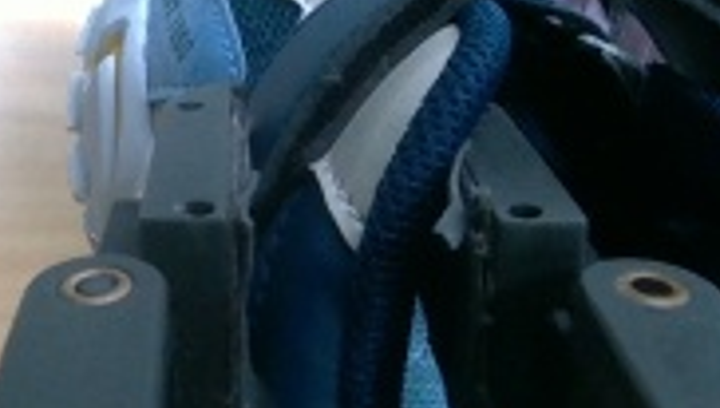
How far away does pixel (496, 394) sit from the point where this was shot in meters? Use a full sentence.

The depth at pixel (496, 394) is 0.085 m.

Guess how far pixel (354, 239) is from the lens. (Unit: meters) Use a full sentence.

As far as I can tell, pixel (354, 239) is 0.091 m from the camera.

What depth would a depth sensor at the camera report for pixel (140, 267) in meters? Use a full sentence.

Seen from the camera, pixel (140, 267) lies at a depth of 0.077 m.

Is pixel (524, 97) more distant from the camera than 0.069 m?

Yes

What distance separates pixel (472, 350) from the camera in meters? Use a full sentence.

The camera sees pixel (472, 350) at a depth of 0.084 m.

